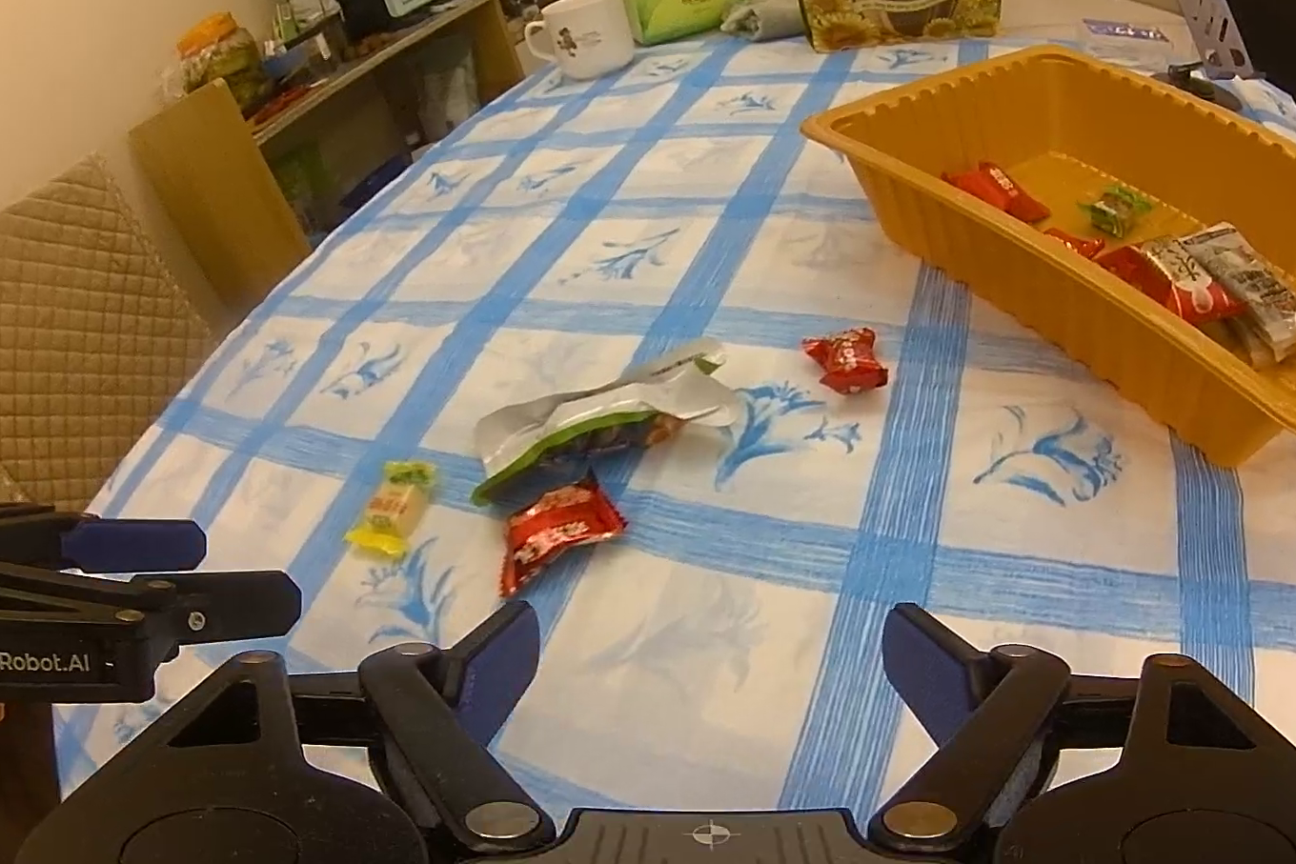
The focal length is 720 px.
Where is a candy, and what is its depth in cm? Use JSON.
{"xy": [577, 513], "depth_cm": 26.0}
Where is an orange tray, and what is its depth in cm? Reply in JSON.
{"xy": [1063, 122], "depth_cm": 38.3}
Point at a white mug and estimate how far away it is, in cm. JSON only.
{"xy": [587, 28], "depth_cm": 61.8}
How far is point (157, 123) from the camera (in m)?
0.80
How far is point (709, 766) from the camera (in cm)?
20.2
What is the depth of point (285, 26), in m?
1.02
